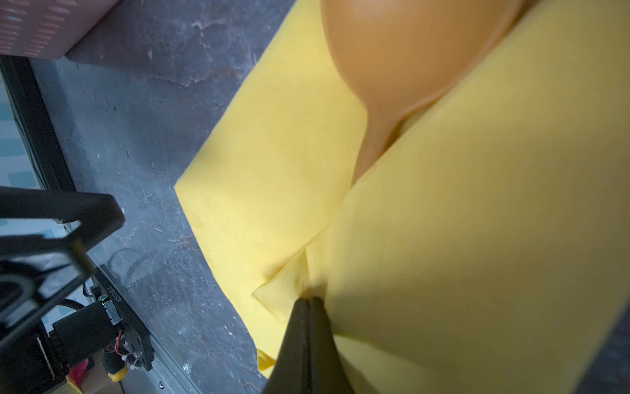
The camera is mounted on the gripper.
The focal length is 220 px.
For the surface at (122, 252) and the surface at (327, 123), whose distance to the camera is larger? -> the surface at (122, 252)
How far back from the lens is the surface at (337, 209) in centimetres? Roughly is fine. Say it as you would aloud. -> eight centimetres
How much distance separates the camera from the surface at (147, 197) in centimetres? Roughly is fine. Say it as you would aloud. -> eighteen centimetres
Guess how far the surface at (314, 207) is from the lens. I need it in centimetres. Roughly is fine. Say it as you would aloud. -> eight centimetres
